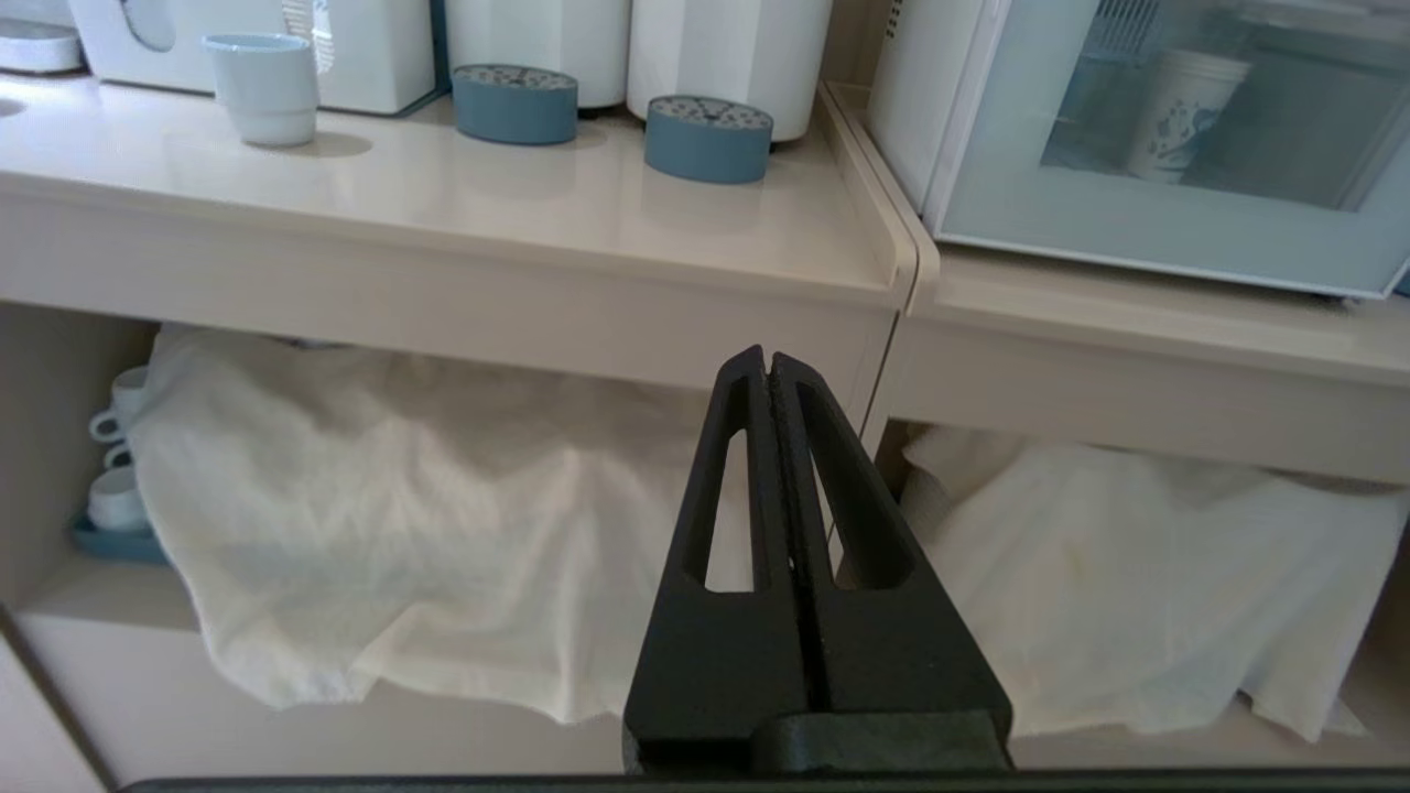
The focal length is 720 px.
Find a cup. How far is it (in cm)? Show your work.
Position in the image: (1184, 115)
Opposite edges: (1147, 94), (1209, 130)
Apparent span = √((1209 - 1147)² + (130 - 94)²) = 72 px
Physical span ≈ 6.3 cm
Distance = focal length · physical span / apparent span = 720 · 6.3 / 72 = 63.0 cm
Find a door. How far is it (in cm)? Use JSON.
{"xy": [1101, 226], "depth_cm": 55.8}
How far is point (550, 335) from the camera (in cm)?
53.5
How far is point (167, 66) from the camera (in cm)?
66.4
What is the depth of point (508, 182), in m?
0.588
